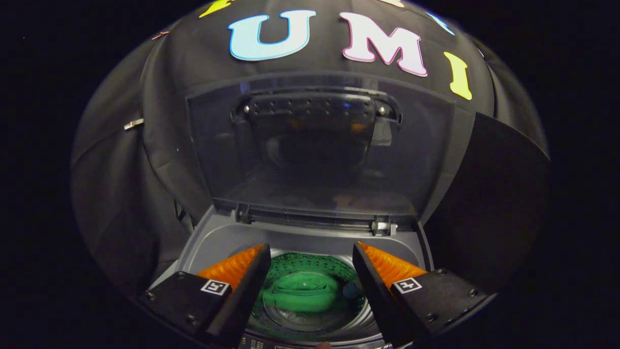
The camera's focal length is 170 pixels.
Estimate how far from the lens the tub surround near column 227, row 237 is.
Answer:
Close to 230 millimetres.
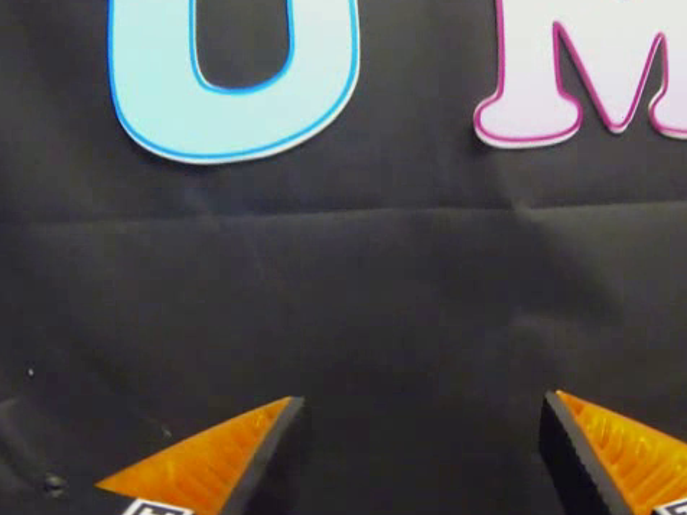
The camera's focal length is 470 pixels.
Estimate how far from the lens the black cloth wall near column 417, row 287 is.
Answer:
Close to 499 millimetres.
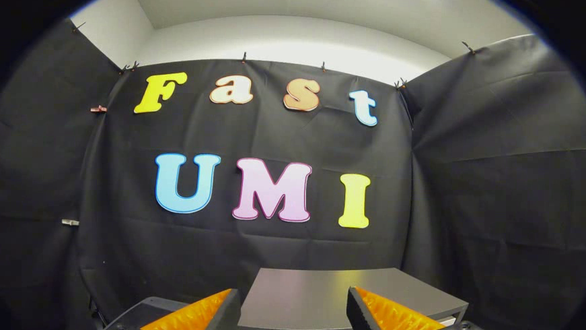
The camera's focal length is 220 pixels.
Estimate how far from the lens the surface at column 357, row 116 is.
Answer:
Close to 1209 millimetres.
